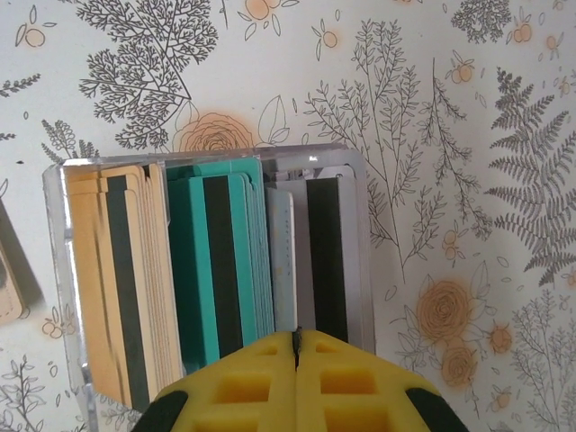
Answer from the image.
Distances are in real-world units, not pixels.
If I drew a straight line from the spot at (89, 100) to the spot at (265, 178), how long would it be? -> My estimate is 94mm.
Please tell me whether the spot at (473, 268) or the spot at (89, 100) is farther from the camera. -> The farther one is the spot at (473, 268).
what's the real distance the spot at (473, 268) to the spot at (220, 108) -> Around 190mm, point to point.
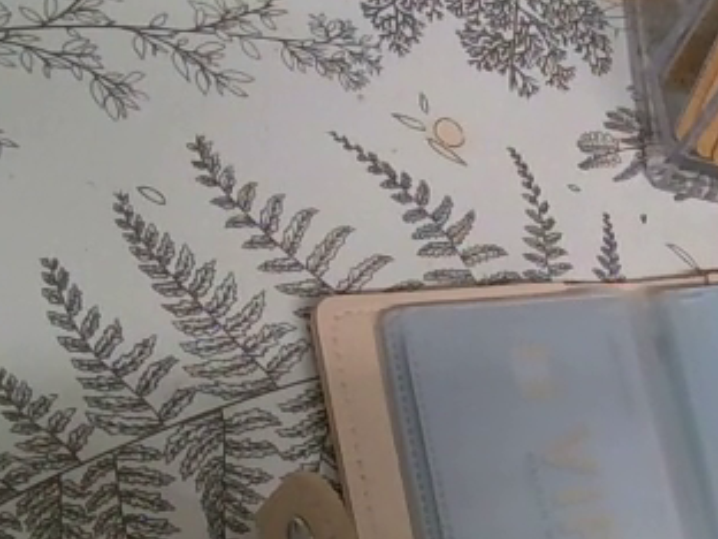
If I drew a straight line from the spot at (263, 231) to the spot at (298, 86), how long would it be? -> My estimate is 35mm.
what's the real distance the spot at (56, 266) to the spot at (298, 289) -> Around 42mm, point to point.
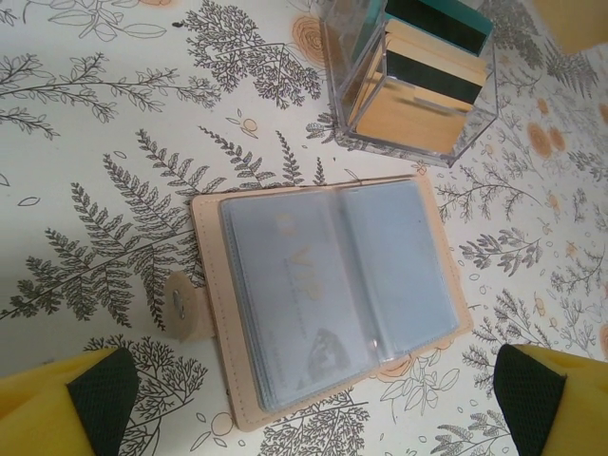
If I drew a straight line from the spot at (461, 278) to the spot at (77, 79), how long would it be? -> My estimate is 245mm.
what's the real distance the spot at (300, 252) to the spot at (264, 317) -> Around 37mm, point to point.
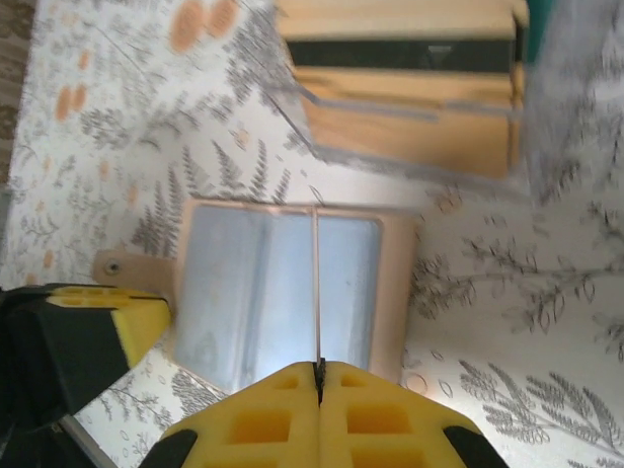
If I drew a straight line from the spot at (192, 337) to the spot at (528, 443), how long would it be? -> My estimate is 174mm.
what's the real distance the spot at (223, 338) to the spot at (244, 206) -> Around 73mm, point to point.
